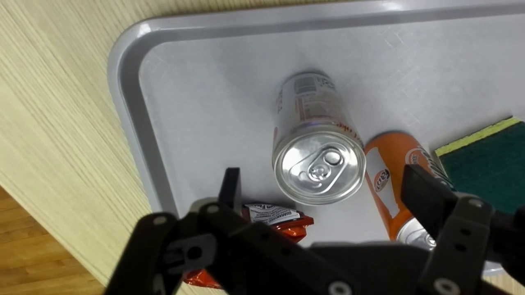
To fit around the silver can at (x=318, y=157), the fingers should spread 4.8 cm.
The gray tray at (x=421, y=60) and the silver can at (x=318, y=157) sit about 13.8 cm from each other.
